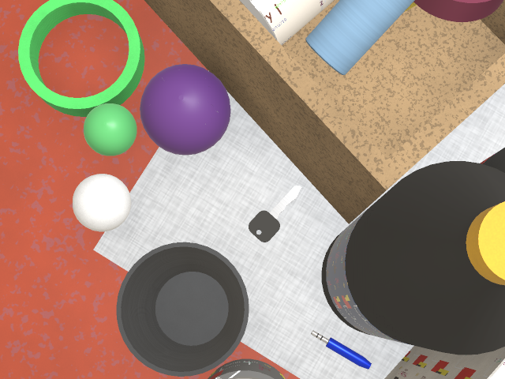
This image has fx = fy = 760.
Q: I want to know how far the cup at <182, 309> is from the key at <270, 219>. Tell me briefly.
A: Estimated: 9.4 cm.
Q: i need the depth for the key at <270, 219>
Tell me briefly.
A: The camera is 58.0 cm from the key at <270, 219>.
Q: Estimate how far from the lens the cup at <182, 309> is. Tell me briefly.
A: Approximately 56.8 cm.
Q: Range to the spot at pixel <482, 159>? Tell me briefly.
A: Roughly 58.9 cm from the viewpoint.
